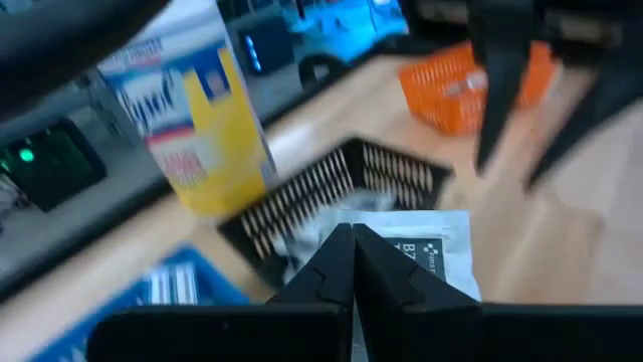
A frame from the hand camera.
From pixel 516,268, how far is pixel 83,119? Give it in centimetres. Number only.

393.3

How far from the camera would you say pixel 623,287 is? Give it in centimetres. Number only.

20.8

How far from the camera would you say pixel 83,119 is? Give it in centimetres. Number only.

318.1

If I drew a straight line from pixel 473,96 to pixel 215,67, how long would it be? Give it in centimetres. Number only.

26.1

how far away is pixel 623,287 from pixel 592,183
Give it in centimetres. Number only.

10.4

